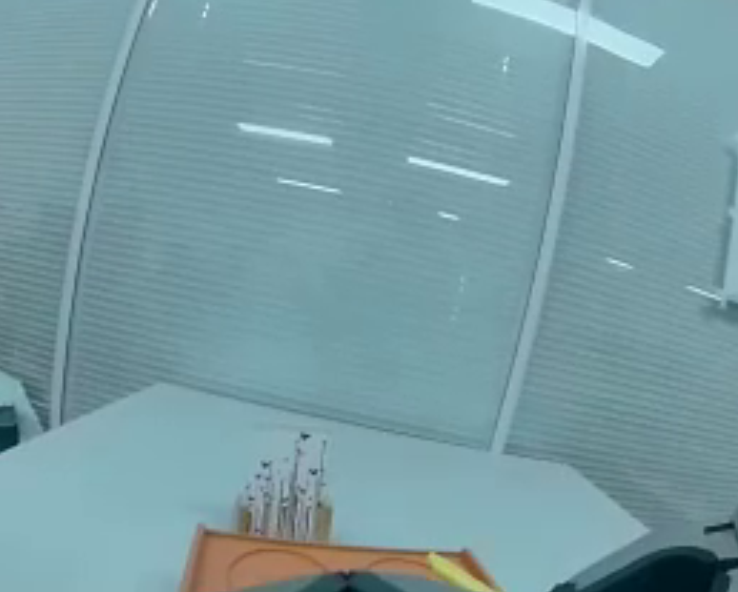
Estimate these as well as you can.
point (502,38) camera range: 98.3 centimeters
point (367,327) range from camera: 96.5 centimeters
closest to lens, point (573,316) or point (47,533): point (47,533)
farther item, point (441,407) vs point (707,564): point (441,407)
